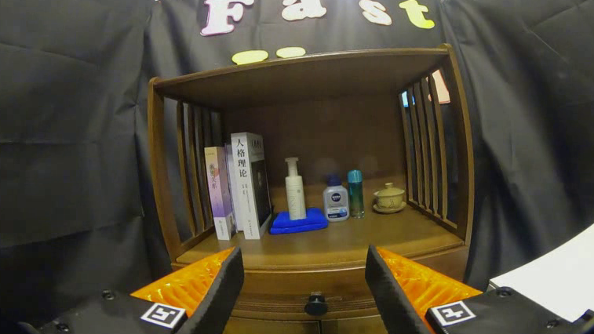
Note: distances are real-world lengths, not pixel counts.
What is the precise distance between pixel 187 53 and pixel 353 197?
1156 mm

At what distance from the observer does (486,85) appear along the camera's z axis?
1.053 meters

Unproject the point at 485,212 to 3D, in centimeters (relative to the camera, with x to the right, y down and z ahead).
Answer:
(90.3, 27.7, 98.5)

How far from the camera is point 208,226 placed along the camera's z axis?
58.5 centimetres

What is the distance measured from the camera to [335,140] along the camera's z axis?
744 mm

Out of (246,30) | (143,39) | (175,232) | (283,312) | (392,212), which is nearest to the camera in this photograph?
(283,312)

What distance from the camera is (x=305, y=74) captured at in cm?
46.9

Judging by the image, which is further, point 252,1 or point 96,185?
point 252,1

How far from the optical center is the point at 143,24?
1051 millimetres

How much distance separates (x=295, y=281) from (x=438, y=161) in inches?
15.92

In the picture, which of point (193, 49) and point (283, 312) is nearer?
point (283, 312)

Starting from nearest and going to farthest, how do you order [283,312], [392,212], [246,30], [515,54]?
1. [283,312]
2. [392,212]
3. [515,54]
4. [246,30]

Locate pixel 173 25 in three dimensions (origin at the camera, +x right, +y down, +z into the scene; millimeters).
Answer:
(-740, -923, 1151)

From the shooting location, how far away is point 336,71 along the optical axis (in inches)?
18.46

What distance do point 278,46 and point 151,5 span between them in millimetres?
960

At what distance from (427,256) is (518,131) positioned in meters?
0.967

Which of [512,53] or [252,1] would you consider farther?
[252,1]

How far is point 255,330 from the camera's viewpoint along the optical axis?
1.269 ft

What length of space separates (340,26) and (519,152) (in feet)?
4.142

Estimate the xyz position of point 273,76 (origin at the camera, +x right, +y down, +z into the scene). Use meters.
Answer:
(-0.047, -0.198, 0.464)

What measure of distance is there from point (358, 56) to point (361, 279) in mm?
429

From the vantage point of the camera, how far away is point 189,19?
1186 millimetres

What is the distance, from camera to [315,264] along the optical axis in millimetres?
403
